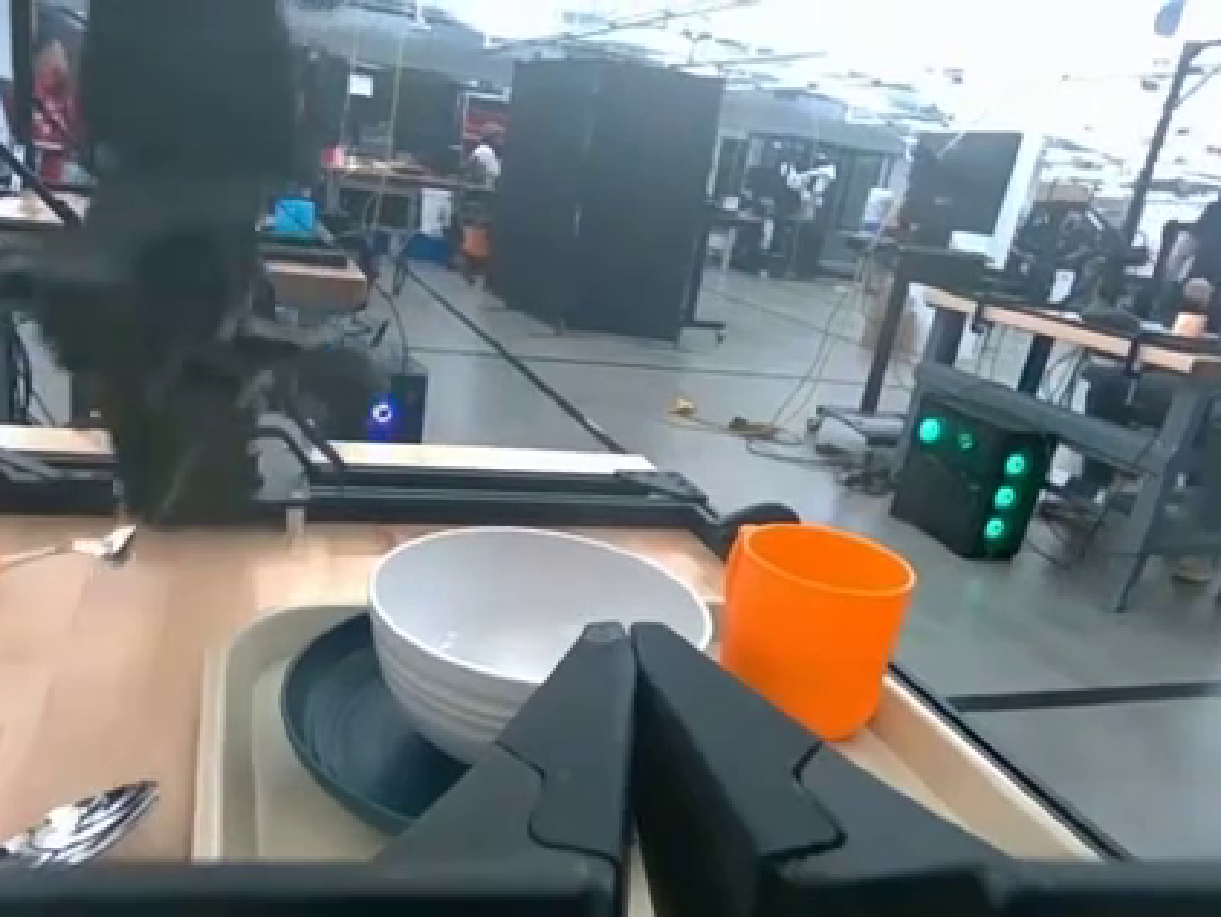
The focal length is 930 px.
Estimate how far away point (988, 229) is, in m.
4.183
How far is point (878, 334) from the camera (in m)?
4.813
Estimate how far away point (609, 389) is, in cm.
465.9
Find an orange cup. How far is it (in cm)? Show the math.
Pixel: (814, 626)
Endpoints: (728, 602), (888, 652)
Apparent size = sqrt((888 - 728)^2 + (652 - 602)^2) = 168 px
Real size: about 8.1 cm
Distance from the camera = focal length * real size / apparent size = 930 * 8.1 / 168 = 44.8 cm
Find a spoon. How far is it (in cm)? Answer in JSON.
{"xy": [85, 825], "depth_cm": 32.8}
